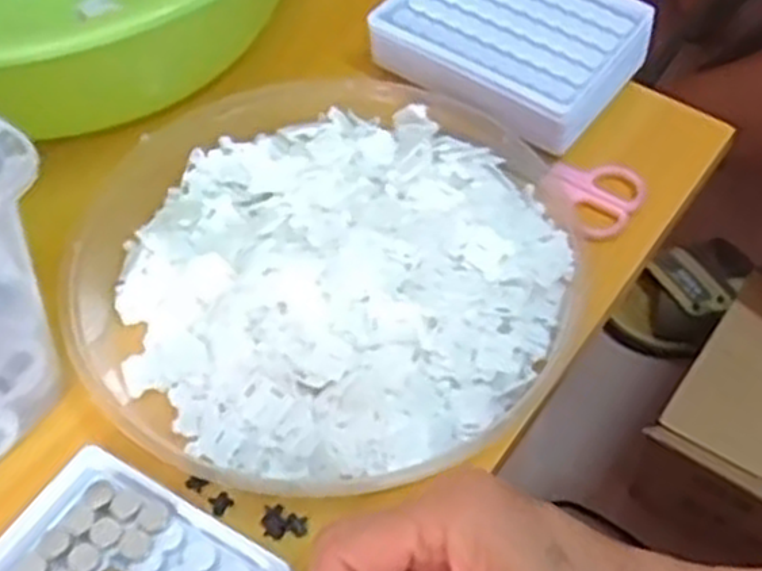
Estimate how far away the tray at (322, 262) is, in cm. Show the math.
Edge pixels: (64, 288), (581, 288)
True span ≈ 25.0 cm
Span in the image = 581 − 64 = 517 px
Focal length ≈ 1000 px
Distance = focal length × true span ÷ span in the image = 1000 × 25.0 ÷ 517 = 48.4 cm
